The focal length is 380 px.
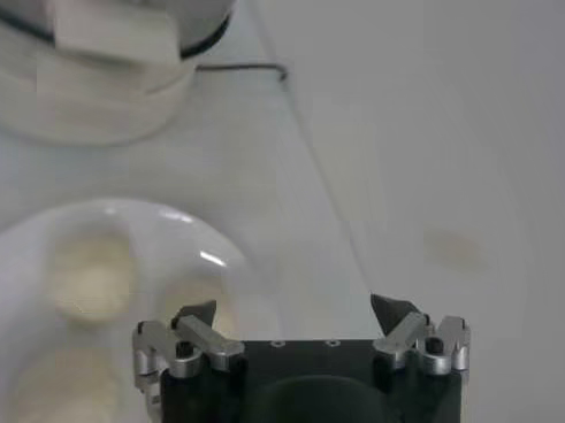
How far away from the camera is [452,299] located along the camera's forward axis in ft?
1.547

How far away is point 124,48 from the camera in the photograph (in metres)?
0.275

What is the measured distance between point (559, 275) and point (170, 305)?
1.327 feet

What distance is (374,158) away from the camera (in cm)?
52.0

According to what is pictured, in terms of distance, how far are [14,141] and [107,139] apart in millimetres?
109

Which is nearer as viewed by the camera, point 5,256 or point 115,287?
point 5,256

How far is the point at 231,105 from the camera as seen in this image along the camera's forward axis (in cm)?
60.1

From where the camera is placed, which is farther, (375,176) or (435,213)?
(375,176)

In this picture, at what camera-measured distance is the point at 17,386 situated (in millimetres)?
297

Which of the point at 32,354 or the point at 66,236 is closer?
the point at 32,354

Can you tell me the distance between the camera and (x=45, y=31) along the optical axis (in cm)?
25.3

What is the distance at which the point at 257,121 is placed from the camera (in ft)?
1.994

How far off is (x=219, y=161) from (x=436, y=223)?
303mm

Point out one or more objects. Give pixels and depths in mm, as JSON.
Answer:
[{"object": "baozi", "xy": [90, 275], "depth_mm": 363}]

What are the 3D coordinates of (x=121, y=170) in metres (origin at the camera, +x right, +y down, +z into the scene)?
(-0.192, -0.049, 0.450)

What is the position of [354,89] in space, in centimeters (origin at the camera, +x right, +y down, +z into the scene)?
(10.0, -16.9, 52.6)

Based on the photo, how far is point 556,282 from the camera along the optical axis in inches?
15.34

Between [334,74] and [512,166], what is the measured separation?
267mm
